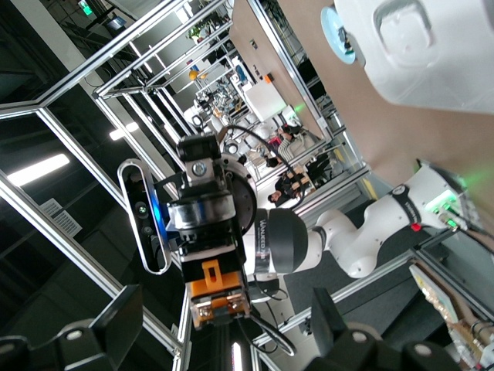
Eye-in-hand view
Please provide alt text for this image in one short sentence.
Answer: A tilted wrist-camera view of a robotics workspace with a robot arm and metal framing.
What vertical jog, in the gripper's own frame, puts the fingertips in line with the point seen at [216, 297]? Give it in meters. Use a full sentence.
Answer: The tool-frame vertical offset from the gripper line to the point seen at [216, 297] comes out to 0.011 m down.
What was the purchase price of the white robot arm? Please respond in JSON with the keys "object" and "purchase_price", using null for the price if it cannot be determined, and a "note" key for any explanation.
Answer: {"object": "white robot arm", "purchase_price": null, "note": "The purchase price cannot be determined from the photo."}
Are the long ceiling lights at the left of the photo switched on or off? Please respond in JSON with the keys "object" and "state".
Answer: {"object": "ceiling lights", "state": "on"}
